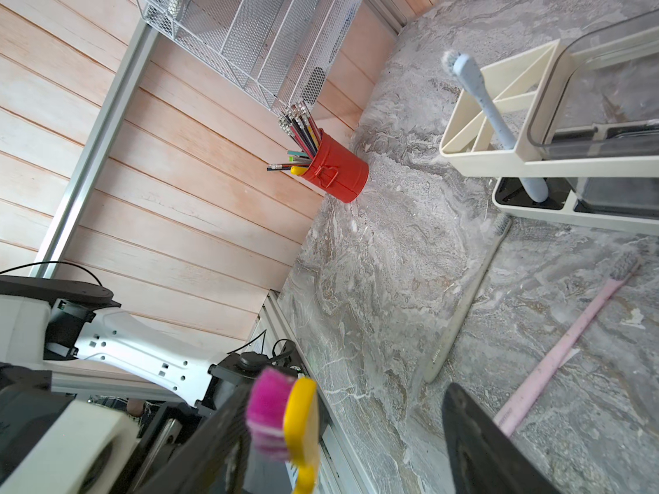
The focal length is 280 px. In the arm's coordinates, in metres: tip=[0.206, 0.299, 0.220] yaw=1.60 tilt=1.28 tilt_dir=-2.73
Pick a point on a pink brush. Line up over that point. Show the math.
Pink brush: pixel (512, 412)
Where the gripper would land: (573, 434)
Gap right in the image ≈ -0.036 m
Gap up in the image ≈ 0.015 m
Image right, in the arm's axes = (cos(yaw), sin(yaw)) = (cos(1.60), sin(1.60)) = (-0.029, 1.000)
Image up, in the arm's axes = (-sin(yaw), cos(yaw)) = (-1.000, -0.029)
Move = gap right × image right + gap up × image up = -0.036 × (-0.029, 1.000) + 0.015 × (-1.000, -0.029) = (-0.014, -0.036) m
New position = tip + move = (0.206, 0.299) + (-0.014, -0.036) = (0.192, 0.263) m
Distance to move = √((-0.014)² + (-0.036)²) = 0.039 m
Lined up before the move (within 0.02 m)? 0.039 ≥ 0.02, so no
